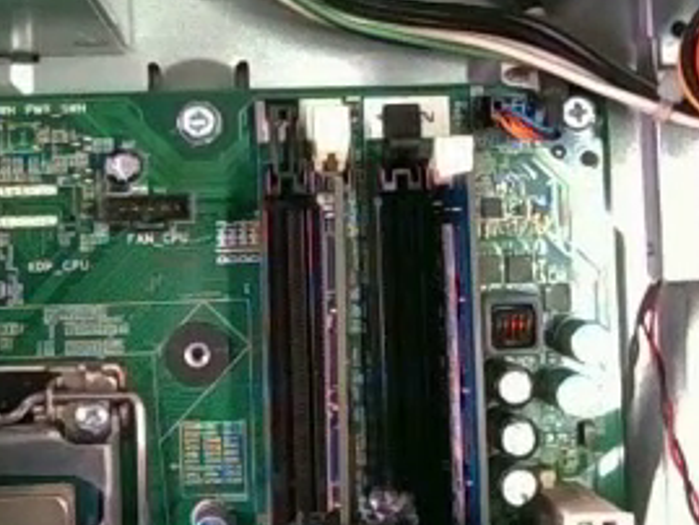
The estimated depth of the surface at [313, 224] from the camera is 0.192 m.
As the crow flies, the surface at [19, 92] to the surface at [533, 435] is 0.115 m.
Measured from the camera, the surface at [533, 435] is 0.190 m away.
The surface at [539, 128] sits 0.197 m from the camera.
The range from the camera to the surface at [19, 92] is 0.192 m.
